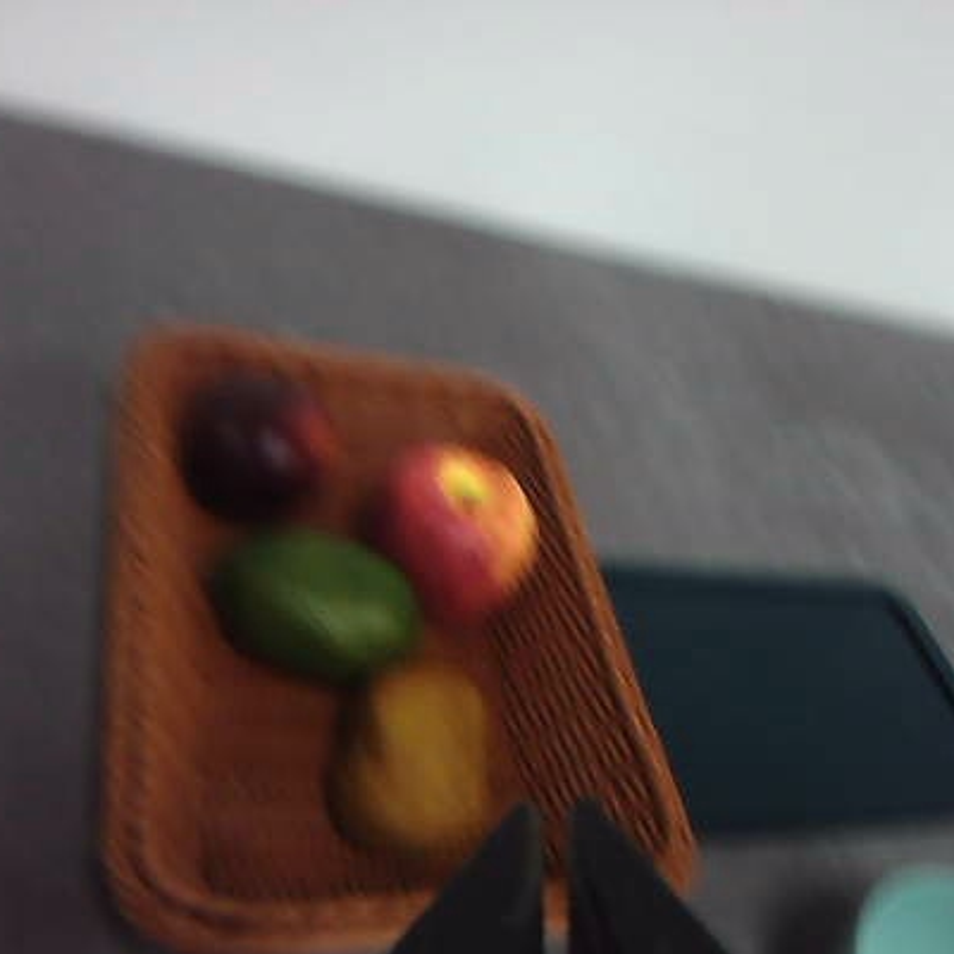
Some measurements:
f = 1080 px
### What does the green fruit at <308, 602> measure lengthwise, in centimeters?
Roughly 8.1 centimeters

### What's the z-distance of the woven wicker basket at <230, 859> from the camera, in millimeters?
Roughly 373 millimeters

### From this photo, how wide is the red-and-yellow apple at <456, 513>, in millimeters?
Roughly 63 millimeters

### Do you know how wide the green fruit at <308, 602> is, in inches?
Roughly 2.1 inches

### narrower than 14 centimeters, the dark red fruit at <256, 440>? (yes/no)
Yes

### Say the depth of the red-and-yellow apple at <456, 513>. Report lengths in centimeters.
Roughly 44.3 centimeters

